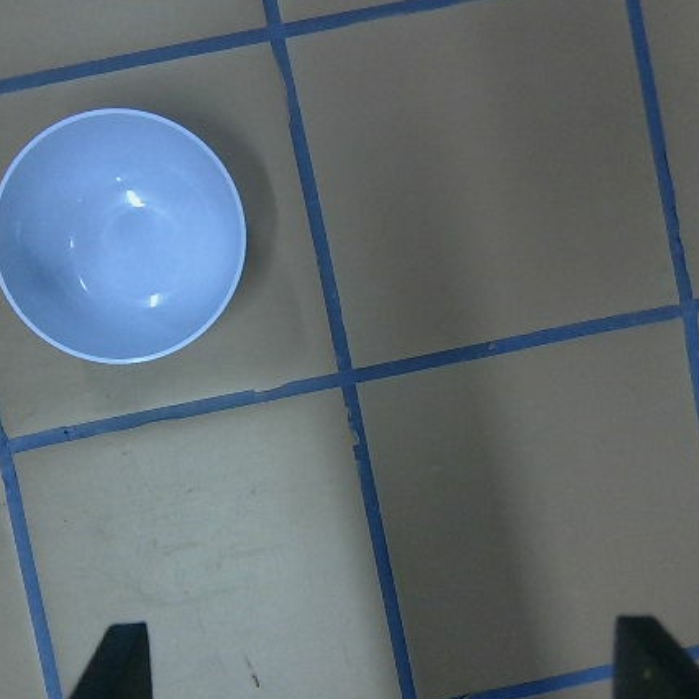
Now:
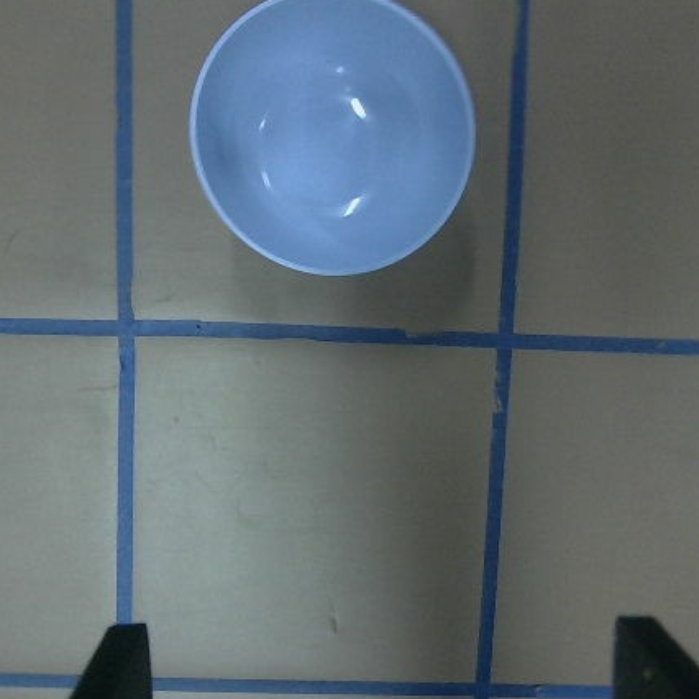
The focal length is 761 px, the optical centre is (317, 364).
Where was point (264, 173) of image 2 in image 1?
[84, 283]
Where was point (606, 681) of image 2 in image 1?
[527, 678]
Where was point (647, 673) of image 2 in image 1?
on the gripper
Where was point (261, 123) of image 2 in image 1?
[71, 242]
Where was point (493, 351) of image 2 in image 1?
[338, 390]
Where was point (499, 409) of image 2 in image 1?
[358, 441]
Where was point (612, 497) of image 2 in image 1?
[486, 499]
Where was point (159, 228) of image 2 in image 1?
[11, 353]
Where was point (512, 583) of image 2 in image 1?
[415, 601]
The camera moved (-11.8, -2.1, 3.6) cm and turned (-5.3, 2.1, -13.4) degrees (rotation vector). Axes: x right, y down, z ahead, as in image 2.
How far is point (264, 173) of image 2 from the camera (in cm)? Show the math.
Same point in image 1: (84, 283)
Lens distortion: small
Corrected for the turn = (84, 283) rotated by (5.3, -2.1, 13.4) degrees = (83, 153)
Shift in x = 83 − 264 = -181 px
Pixels from centre = 83 − 317 = -234 px
Depth = (focal length × move right − pixels from centre × move ahead) ÷ shift = (761 × (-11.8) − (-234) × 3.6) ÷ (-181) = (-8979.8 − (-842.4)) ÷ (-181) = -8137.4 ÷ (-181) = 45.0 cm
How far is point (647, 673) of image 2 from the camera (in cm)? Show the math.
Same point in image 1: it moves with the camera, so can't triangulate
Depth by eye ≈ 13.0 cm
